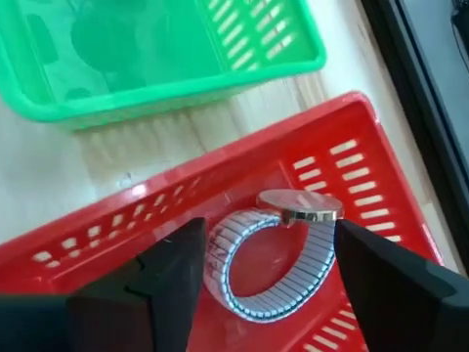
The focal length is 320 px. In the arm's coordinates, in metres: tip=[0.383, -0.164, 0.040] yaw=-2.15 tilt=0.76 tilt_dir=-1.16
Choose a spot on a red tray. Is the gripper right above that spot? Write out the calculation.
Red tray: pixel (321, 153)
Where the gripper would land: (242, 235)
Gap right in the image ≈ 0.044 m
Gap up in the image ≈ 0.042 m
Image right, in the arm's axes = (cos(yaw), sin(yaw)) = (cos(-2.15), sin(-2.15)) = (-0.547, -0.837)
Image up, in the arm's axes = (-sin(yaw), cos(yaw)) = (0.837, -0.547)
Move = gap right * image right + gap up * image up = 0.044 * (-0.547, -0.837) + 0.042 * (0.837, -0.547) = (0.011, -0.060) m
Goal = tip + move = (0.383, -0.164) + (0.011, -0.060) = (0.394, -0.224) m
Length of the move = sqrt(0.011^2 + (-0.060)^2) = 0.061 m
Lined up (within 0.02 m)? 0.061 >= 0.02, so no
